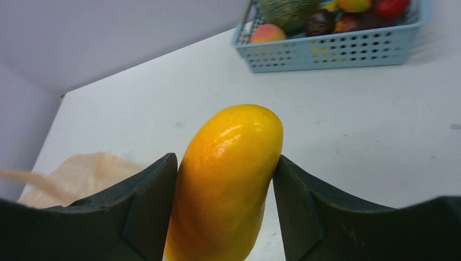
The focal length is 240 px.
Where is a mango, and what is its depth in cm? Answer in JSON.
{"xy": [229, 161], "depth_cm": 11.4}
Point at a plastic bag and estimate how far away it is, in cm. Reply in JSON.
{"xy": [88, 172], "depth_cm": 55.2}
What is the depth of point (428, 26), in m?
0.392
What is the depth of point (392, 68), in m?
0.380
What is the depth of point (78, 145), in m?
0.626
